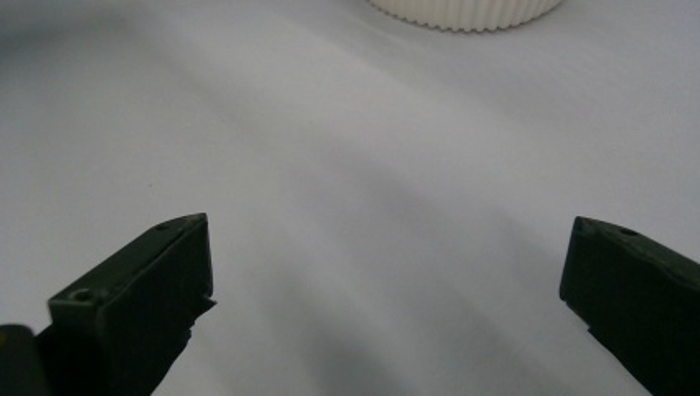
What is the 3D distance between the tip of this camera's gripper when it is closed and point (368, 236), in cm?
3.2

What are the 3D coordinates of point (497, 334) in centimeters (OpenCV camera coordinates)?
(4.8, 4.5, 11.7)

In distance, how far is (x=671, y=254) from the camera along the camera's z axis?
0.068 m

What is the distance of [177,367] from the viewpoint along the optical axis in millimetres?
122

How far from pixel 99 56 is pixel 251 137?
0.156m

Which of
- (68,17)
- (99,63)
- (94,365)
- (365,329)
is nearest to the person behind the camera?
(94,365)

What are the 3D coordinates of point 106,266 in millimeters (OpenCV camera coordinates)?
(-44, 12, 64)

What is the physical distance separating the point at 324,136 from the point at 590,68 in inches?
5.62

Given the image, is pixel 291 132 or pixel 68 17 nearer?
pixel 291 132

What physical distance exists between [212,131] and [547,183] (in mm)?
163

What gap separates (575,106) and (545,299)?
4.01 inches

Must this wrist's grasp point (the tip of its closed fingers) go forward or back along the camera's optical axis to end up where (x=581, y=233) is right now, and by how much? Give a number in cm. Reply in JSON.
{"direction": "back", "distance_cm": 3.0}

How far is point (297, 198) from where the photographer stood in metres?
0.158

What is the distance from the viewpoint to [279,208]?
156 millimetres

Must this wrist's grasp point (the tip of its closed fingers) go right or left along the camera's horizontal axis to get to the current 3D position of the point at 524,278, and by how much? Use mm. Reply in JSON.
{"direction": "right", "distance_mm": 53}

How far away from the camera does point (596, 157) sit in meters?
0.153

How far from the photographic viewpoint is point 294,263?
140 mm

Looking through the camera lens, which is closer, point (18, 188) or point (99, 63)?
point (18, 188)

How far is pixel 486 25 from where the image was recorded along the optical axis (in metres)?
0.209

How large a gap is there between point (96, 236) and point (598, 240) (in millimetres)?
186

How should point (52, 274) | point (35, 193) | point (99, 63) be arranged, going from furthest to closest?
point (99, 63)
point (35, 193)
point (52, 274)

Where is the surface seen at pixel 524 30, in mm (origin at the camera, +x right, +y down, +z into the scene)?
(103, -98, 209)

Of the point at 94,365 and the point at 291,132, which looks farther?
the point at 291,132

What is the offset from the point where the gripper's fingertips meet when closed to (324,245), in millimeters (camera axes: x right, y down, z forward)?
(-19, 12, 31)

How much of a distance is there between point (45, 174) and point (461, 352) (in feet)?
0.711

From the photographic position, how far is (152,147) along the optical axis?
18.8cm

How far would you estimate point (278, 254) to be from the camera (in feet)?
0.470
